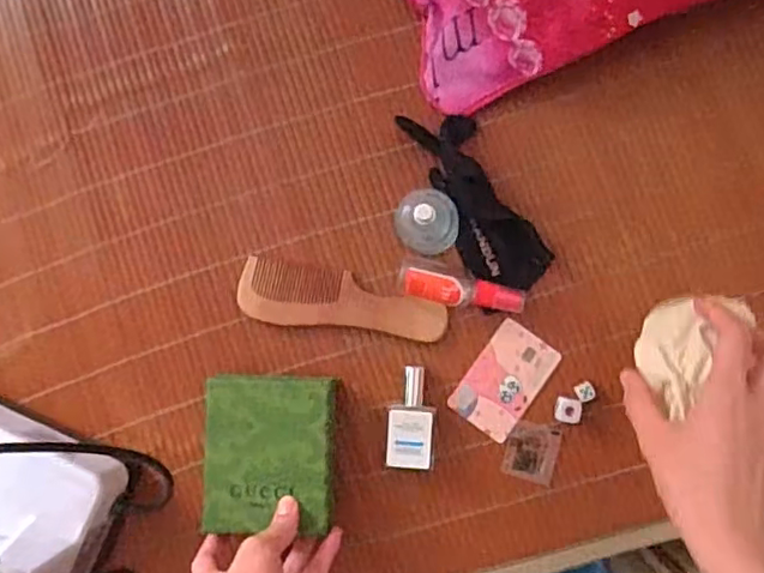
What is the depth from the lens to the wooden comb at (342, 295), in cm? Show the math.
Edge pixels: (236, 285), (448, 321)
Real span across the line of sight ≈ 17.7 cm
Span in the image = √((448 − 236)² + (321 − 285)²) = 215 px
Focal length ≈ 700 px
Distance from the camera = focal length × real span / span in the image = 700 × 17.7 / 215 = 57.6 cm
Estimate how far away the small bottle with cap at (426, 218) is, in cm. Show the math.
Edge pixels: (427, 188), (427, 256)
Real span across the line of sight ≈ 5.4 cm
Span in the image = 256 − 188 = 68 px
Distance from the camera = focal length × real span / span in the image = 700 × 5.4 / 68 = 55.6 cm
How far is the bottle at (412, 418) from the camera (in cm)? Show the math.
Edge pixels: (414, 365), (408, 470)
Real span across the line of sight ≈ 8.4 cm
Span in the image = √((414 − 408)² + (470 − 365)²) = 105 px
Distance from the camera = focal length × real span / span in the image = 700 × 8.4 / 105 = 56.0 cm
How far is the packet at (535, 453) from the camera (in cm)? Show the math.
Edge pixels: (546, 424), (532, 482)
Real span across the line of sight ≈ 4.8 cm
Span in the image = √((546 − 532)² + (482 − 424)²) = 60 px
Distance from the camera = focal length × real span / span in the image = 700 × 4.8 / 60 = 56.0 cm
